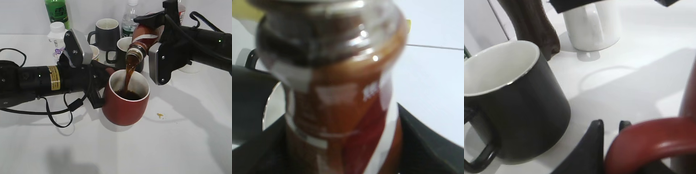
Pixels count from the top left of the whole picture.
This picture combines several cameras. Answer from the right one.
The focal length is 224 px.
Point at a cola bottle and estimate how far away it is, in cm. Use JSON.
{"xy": [526, 15], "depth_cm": 31.7}
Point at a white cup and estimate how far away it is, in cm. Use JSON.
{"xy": [592, 25], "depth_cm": 31.5}
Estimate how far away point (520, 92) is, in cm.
18.2
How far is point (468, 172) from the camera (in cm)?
18.1
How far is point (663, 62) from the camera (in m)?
0.30
